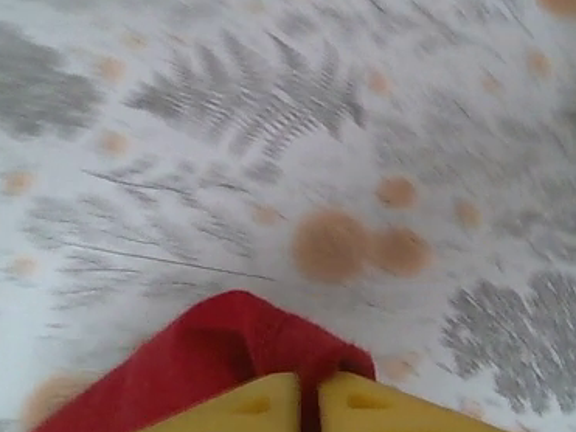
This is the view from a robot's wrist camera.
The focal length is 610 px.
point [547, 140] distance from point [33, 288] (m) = 0.333
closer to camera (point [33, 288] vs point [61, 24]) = point [33, 288]
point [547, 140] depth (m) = 0.394
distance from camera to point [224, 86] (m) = 0.406
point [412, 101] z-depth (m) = 0.403
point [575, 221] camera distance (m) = 0.374
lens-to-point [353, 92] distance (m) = 0.406
